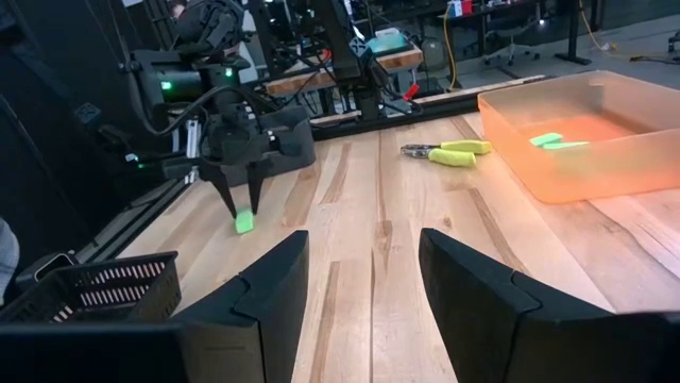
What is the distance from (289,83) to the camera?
5.596 feet

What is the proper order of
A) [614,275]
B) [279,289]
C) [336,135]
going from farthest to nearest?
[336,135], [614,275], [279,289]

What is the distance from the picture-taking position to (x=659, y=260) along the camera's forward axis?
273 mm

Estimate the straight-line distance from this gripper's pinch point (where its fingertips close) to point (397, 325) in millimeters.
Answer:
192

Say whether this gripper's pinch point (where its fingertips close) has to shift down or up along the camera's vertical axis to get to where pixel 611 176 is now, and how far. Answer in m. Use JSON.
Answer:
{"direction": "up", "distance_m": 0.035}

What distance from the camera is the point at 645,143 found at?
0.326m

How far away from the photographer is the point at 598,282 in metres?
0.268

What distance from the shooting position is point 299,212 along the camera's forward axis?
48.4 cm

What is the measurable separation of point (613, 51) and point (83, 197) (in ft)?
17.714

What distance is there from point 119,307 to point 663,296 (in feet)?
1.606

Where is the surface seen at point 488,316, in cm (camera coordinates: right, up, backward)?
(3.2, -2.6, -7.3)

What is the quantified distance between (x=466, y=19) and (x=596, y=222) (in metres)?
4.715

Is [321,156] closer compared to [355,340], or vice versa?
[355,340]

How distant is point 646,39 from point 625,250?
506.6 centimetres

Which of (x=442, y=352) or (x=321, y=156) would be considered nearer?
(x=442, y=352)

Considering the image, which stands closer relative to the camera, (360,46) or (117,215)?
(360,46)

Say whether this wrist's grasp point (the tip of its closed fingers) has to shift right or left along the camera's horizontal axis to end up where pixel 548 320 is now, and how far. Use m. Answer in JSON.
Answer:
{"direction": "right", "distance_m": 0.025}

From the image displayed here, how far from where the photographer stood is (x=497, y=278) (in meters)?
0.075

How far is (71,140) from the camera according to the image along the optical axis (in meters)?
2.558

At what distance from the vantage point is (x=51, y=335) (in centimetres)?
3.5

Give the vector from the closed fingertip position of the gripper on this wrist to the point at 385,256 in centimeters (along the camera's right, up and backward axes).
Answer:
(3.6, -4.7, -24.8)

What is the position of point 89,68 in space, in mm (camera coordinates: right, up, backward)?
(-1925, 955, -2649)

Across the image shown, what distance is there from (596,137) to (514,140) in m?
0.162

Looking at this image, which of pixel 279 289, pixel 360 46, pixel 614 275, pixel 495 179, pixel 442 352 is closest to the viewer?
pixel 279 289

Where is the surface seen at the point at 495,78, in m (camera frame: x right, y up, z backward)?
(1.753, 1.281, -3.872)

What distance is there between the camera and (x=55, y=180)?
2382 millimetres

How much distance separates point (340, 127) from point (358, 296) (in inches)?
19.00
